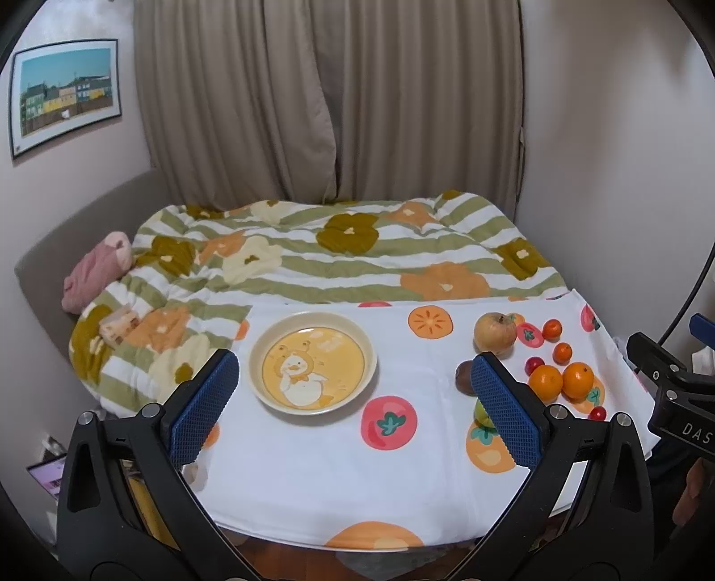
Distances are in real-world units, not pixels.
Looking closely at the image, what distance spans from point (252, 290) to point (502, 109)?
4.857 feet

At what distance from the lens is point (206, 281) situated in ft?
3.022

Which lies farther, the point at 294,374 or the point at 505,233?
the point at 505,233

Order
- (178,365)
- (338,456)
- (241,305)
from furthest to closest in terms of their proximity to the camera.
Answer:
(241,305)
(178,365)
(338,456)

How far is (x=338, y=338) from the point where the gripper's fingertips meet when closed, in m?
0.329

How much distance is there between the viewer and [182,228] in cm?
115.3

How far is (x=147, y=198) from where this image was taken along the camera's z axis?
115.3 cm

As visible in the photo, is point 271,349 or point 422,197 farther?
point 422,197

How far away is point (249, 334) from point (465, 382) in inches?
14.67

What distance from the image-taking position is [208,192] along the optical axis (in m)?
1.412

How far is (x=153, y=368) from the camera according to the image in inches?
23.23

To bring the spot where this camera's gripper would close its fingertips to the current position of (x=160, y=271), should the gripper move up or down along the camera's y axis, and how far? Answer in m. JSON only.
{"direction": "up", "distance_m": 0.042}

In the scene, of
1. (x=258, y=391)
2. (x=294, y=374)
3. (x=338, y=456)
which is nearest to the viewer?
(x=338, y=456)

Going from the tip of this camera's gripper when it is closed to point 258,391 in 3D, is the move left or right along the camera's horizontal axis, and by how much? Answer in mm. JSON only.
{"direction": "left", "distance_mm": 133}

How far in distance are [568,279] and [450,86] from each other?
107.0cm

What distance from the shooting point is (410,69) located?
105.0cm

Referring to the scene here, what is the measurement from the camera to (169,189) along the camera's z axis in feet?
4.478

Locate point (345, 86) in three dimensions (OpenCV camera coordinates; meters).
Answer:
(-0.047, -0.860, 1.056)

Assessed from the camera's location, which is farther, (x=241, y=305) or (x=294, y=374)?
(x=241, y=305)

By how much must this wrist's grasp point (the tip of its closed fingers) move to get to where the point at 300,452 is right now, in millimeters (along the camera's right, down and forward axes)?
(-71, 195, 163)

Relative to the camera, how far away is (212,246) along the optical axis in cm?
108.6

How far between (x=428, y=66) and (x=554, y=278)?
1113 millimetres

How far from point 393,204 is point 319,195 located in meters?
0.379

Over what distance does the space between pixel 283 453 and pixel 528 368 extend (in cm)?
37.9

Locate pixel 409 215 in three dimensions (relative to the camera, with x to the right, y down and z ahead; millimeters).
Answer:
(240, -260, 1199)

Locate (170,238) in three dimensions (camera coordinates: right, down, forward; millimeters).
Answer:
(-848, -158, 1053)

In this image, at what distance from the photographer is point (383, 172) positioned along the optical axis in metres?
1.369
